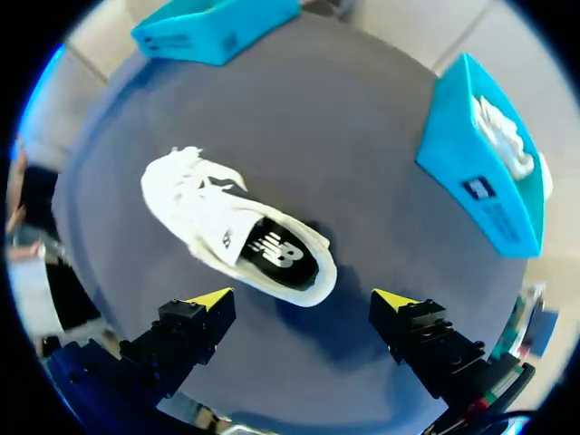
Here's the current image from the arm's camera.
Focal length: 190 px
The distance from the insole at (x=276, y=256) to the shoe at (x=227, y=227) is 0.076 m.
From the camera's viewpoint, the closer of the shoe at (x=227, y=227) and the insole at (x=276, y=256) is the shoe.
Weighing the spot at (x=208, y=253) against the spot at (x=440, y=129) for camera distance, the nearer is the spot at (x=208, y=253).
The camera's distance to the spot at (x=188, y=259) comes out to 0.246 m.
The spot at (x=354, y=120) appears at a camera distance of 0.270 m.
